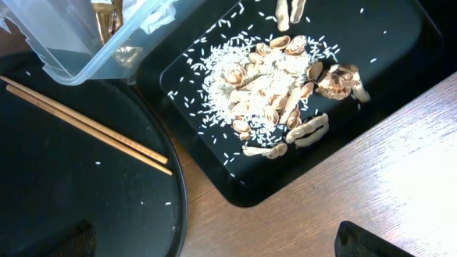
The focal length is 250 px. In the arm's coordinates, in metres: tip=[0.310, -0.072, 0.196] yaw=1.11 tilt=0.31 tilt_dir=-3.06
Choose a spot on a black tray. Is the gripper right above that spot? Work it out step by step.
Black tray: at (406, 47)
Going straight down, the gripper lands at: (243, 142)
Offset right in the image ~ 0.156 m
Offset up in the image ~ 0.100 m
Image right, in the arm's axes = (cos(yaw), sin(yaw)) = (cos(1.11), sin(1.11)) = (0.445, 0.896)
Image up, in the arm's axes = (-sin(yaw), cos(yaw)) = (-0.896, 0.445)
Move = offset right * image right + offset up * image up = 0.156 * (0.445, 0.896) + 0.100 * (-0.896, 0.445) = (-0.020, 0.184) m
New position = tip + move = (0.310, -0.072) + (-0.020, 0.184) = (0.290, 0.112) m
Distance to move = sqrt((-0.020)**2 + 0.184**2) = 0.185 m
Lined up (within 0.02 m)? 0.185 >= 0.02, so no
